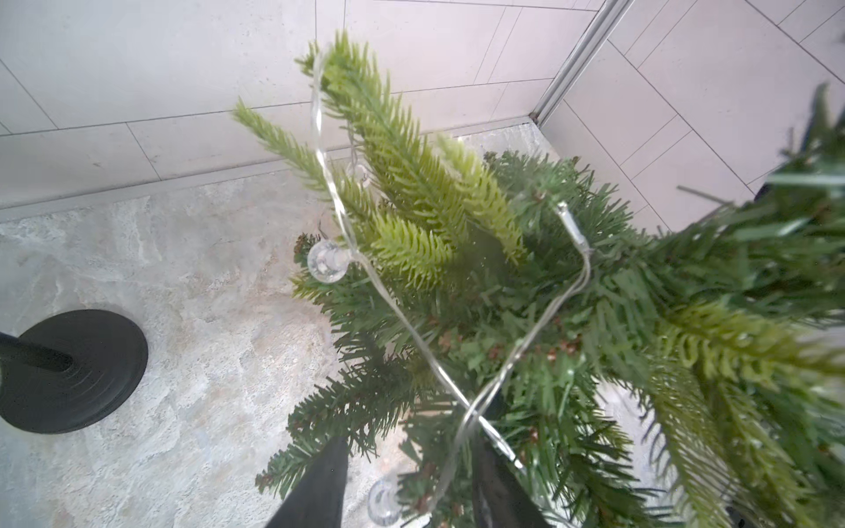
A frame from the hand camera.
Left or right: where is the black round stand at x=71, y=367 relative to the jaws? Answer in a sentence. Answer: With respect to the fingers, the black round stand at x=71, y=367 is located on the left.
How far should you strafe to line up with the tree at x=691, y=314? I need it in millimetres. Answer in a sentence. Answer: The left-right offset of the tree at x=691, y=314 with respect to the end effector is 89 mm right.
For the hand to aim right at the tree at x=691, y=314, up or down according to its camera? Answer in a sentence. Answer: In this camera frame, the fingers aim at the tree at x=691, y=314 once they move up.
how far ahead along the gripper direction is the tree at x=691, y=314
I need it in millimetres. Answer in a sentence. Answer: To be level with the tree at x=691, y=314, the gripper must still advance 16 mm.
